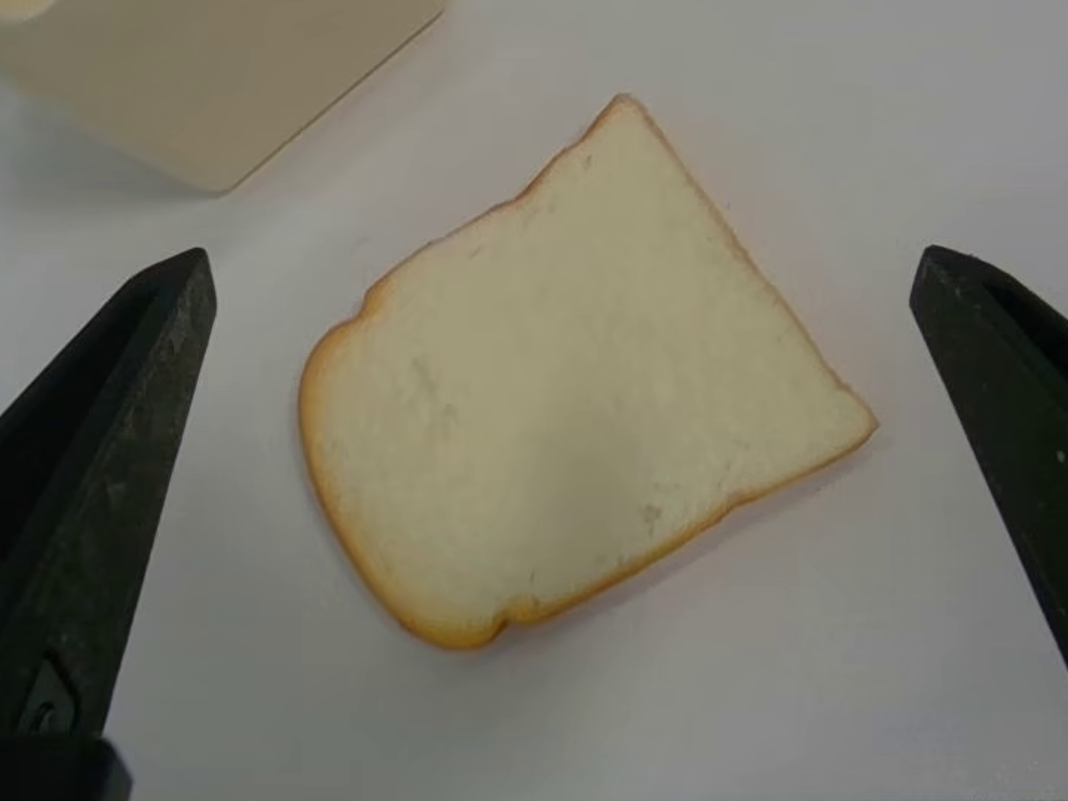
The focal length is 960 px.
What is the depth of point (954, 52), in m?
0.261
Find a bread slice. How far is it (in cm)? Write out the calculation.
Position in the image: (574, 390)
Edge pixels: (352, 561), (749, 263)
Size in the image = sqrt((749 - 352)**2 + (561 - 263)**2) = 496 px
Physical size ~ 13.1 cm
Depth = focal length * physical size / size in the image = 960 * 13.1 / 496 = 25.4 cm
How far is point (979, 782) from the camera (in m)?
0.222
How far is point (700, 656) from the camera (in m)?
0.245
